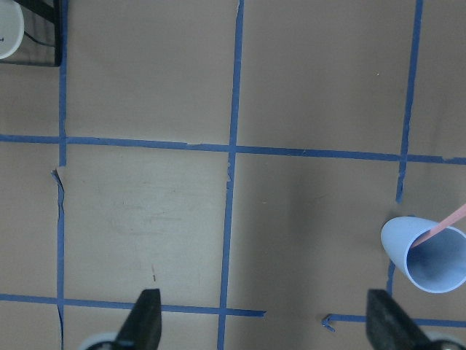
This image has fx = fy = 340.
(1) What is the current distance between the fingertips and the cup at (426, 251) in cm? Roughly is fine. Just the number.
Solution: 39
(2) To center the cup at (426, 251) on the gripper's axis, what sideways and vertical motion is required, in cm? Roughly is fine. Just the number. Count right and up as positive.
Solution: [25, -8]
